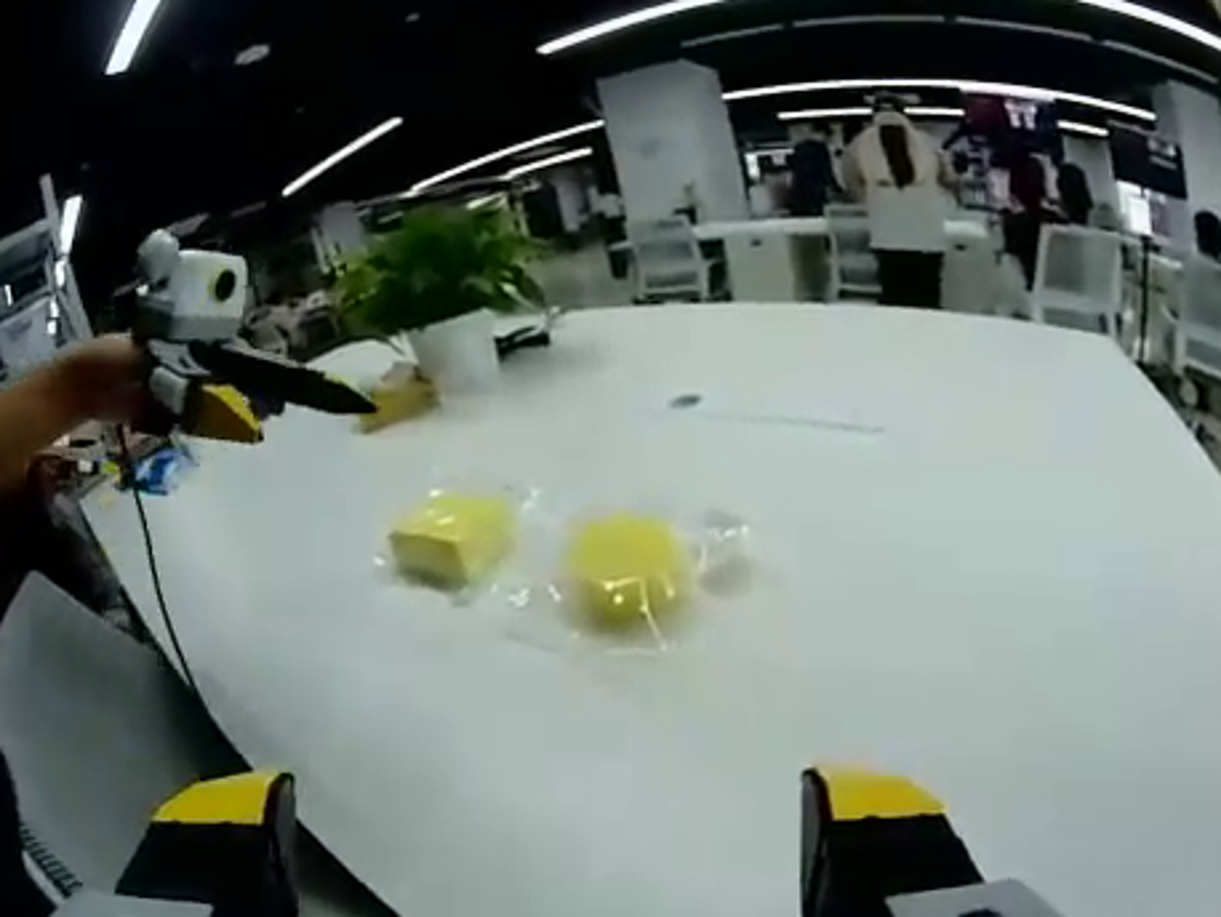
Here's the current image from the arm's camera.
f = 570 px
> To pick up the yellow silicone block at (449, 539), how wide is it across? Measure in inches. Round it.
4
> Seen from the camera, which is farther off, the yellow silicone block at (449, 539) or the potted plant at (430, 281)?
potted plant
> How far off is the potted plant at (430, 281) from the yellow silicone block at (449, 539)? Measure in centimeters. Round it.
56
